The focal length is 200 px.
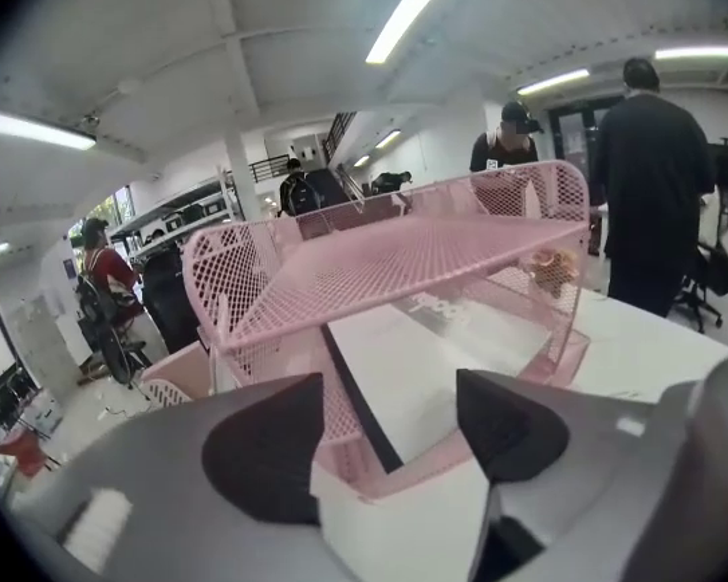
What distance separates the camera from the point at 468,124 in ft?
8.223

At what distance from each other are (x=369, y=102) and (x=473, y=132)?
1824 mm

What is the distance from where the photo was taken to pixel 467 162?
2.940 metres

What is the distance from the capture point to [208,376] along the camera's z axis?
565 millimetres

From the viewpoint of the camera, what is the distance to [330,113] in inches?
96.96

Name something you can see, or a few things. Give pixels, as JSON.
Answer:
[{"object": "notebook", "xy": [402, 386]}, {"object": "table", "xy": [644, 350]}]

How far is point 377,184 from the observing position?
11.569ft

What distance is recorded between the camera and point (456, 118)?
8.658 ft

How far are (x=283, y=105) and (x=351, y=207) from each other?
3.415 meters

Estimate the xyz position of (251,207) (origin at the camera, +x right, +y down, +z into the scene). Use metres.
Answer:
(-1.617, -1.156, 2.563)

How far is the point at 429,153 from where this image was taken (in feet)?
11.743

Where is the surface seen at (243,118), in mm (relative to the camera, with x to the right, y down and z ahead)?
(-1831, -2444, 2148)

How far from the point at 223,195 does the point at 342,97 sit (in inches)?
90.99

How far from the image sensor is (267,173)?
7.232 m
